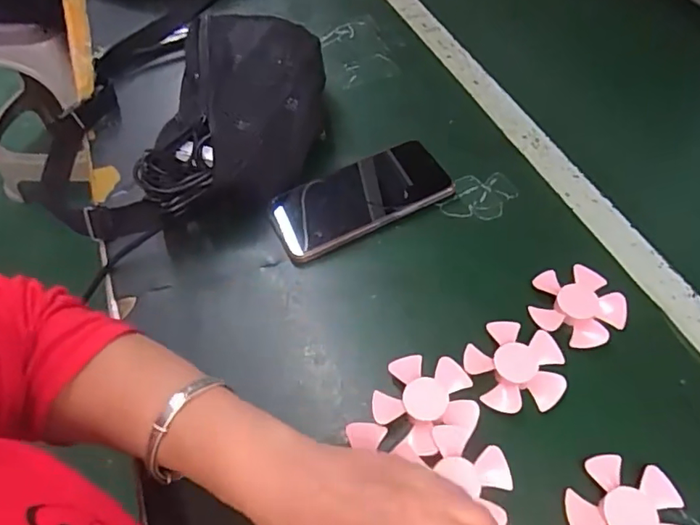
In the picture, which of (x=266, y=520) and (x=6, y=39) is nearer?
(x=266, y=520)

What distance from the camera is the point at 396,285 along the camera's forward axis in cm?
43.8

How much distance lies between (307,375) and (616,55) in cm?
86.7

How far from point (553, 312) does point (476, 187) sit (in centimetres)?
15.3

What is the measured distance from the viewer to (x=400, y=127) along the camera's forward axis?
21.02 inches

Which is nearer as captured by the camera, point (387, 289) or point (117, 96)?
point (387, 289)

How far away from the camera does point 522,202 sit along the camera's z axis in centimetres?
48.7

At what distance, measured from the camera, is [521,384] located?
374mm

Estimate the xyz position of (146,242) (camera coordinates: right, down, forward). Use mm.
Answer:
(-178, -17, 484)

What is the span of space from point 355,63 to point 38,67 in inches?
34.95

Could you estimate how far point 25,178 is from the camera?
4.502 ft

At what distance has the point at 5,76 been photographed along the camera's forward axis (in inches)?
67.58

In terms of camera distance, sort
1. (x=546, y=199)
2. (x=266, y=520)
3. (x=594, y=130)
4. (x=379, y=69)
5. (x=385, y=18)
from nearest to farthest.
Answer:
(x=266, y=520) < (x=546, y=199) < (x=379, y=69) < (x=385, y=18) < (x=594, y=130)

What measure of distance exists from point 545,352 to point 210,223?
1.011ft

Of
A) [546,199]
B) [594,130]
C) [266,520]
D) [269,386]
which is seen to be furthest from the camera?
[594,130]

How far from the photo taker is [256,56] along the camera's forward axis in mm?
532

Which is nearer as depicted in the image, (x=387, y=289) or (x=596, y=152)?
(x=387, y=289)

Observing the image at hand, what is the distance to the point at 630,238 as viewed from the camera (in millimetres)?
447

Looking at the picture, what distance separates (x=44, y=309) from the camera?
0.331m

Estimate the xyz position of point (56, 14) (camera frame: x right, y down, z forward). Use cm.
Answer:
(-56.1, -47.7, 107.2)

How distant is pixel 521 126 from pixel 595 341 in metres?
0.257

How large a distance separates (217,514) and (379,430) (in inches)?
4.46

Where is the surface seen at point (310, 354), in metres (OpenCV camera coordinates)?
(-0.030, 0.071, 0.418)
